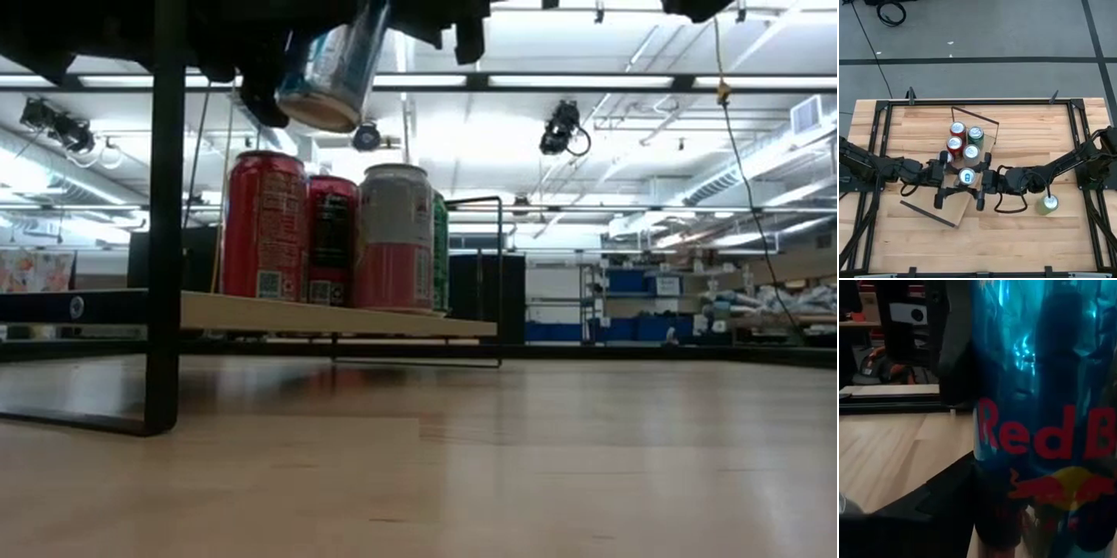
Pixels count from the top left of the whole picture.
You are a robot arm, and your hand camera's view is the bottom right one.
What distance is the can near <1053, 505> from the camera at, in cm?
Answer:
7.2 centimetres or so.
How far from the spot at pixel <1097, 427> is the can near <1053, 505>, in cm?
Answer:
Just about 2.5 centimetres.
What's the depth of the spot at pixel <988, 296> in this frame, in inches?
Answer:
I'd estimate 2.7 inches.
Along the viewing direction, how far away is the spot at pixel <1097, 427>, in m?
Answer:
0.067 metres.
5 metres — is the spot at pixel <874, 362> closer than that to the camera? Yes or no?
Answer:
yes
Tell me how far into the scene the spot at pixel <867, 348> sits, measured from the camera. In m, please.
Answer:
It's 3.775 metres away.
